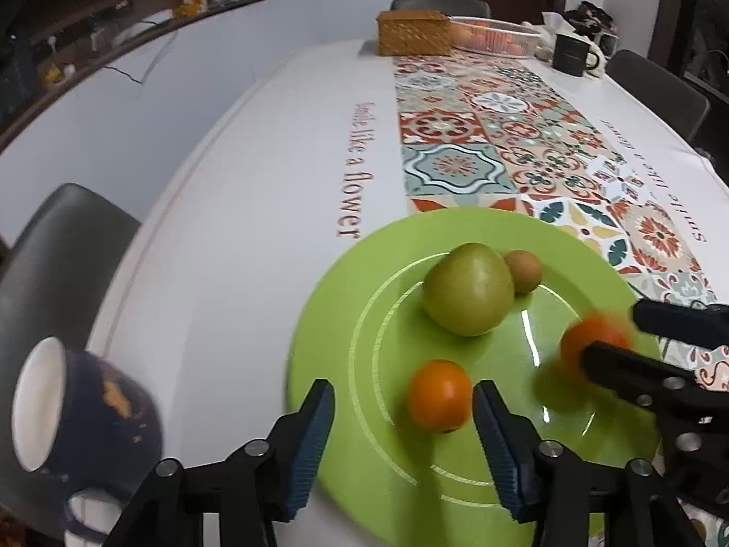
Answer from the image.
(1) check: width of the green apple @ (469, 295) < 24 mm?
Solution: No
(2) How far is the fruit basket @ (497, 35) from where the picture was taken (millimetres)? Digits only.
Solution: 523
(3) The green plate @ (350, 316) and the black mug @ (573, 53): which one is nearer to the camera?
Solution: green plate
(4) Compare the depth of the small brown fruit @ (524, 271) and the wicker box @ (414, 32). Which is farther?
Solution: wicker box
